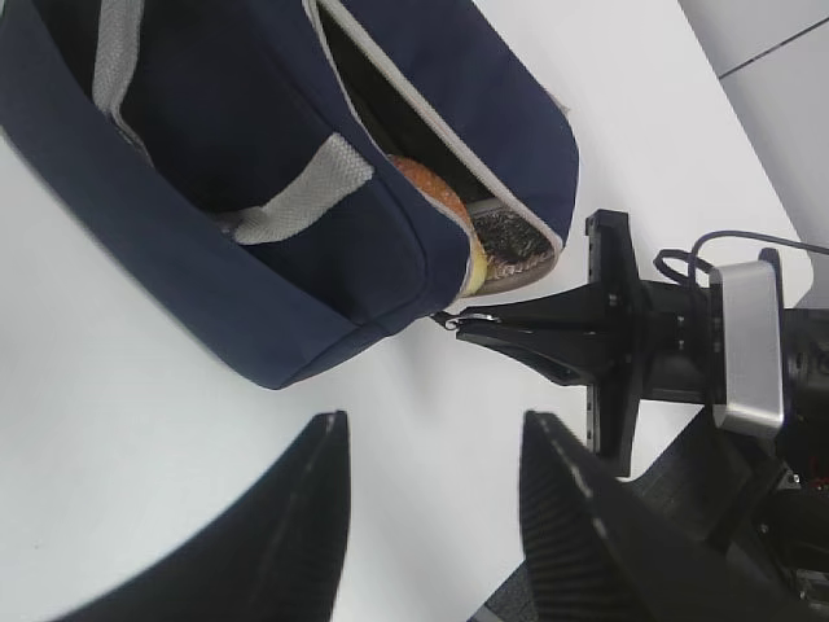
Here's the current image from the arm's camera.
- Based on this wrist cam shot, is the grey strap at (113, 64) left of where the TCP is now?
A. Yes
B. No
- A. Yes
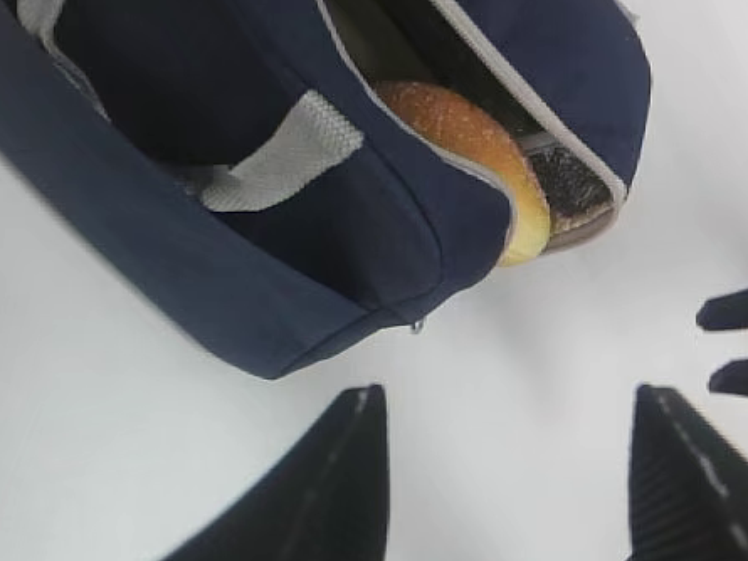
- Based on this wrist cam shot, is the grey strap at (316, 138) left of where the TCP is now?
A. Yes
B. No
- A. Yes
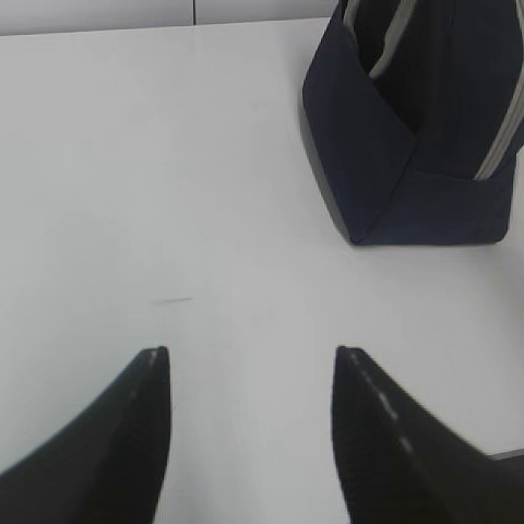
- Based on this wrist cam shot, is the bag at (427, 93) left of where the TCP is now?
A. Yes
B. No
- B. No
